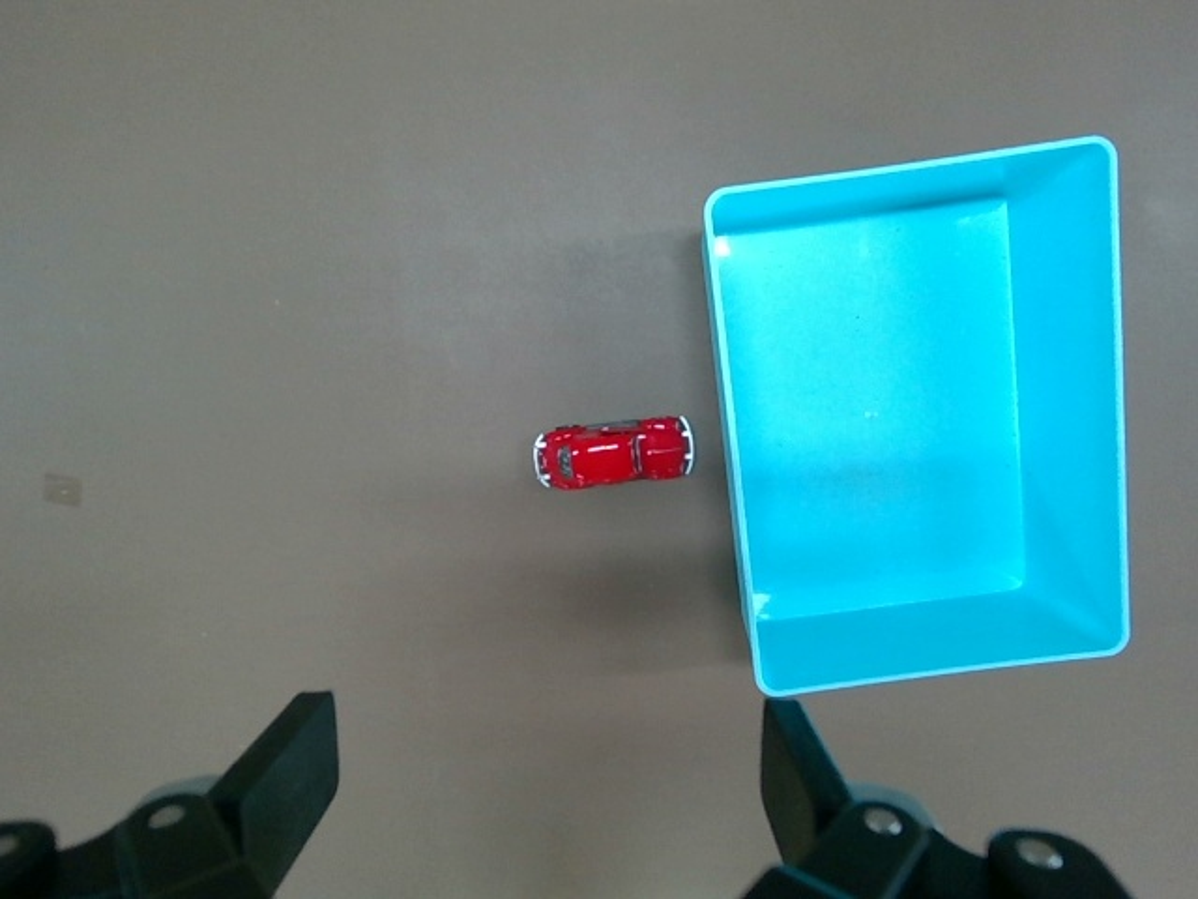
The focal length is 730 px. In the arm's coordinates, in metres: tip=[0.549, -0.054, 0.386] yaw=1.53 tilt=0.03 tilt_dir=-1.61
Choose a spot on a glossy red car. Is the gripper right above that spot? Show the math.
Glossy red car: pixel (575, 457)
Spot straight below the gripper: (596, 480)
Offset right in the picture ≈ -0.015 m
Offset up in the picture ≈ 0.016 m
Picture right, in the arm's axes = (cos(yaw), sin(yaw)) = (cos(1.53), sin(1.53)) = (0.041, 0.999)
Picture up, in the arm's axes = (-sin(yaw), cos(yaw)) = (-0.999, 0.041)
Move = offset right × picture right + offset up × picture up = -0.015 × (0.041, 0.999) + 0.016 × (-0.999, 0.041) = (-0.017, -0.014) m
New position = tip + move = (0.549, -0.054) + (-0.017, -0.014) = (0.532, -0.068) m
Distance to move = √((-0.017)² + (-0.014)²) = 0.022 m
Lined up (within 0.02 m)? 0.022 ≥ 0.02, so no
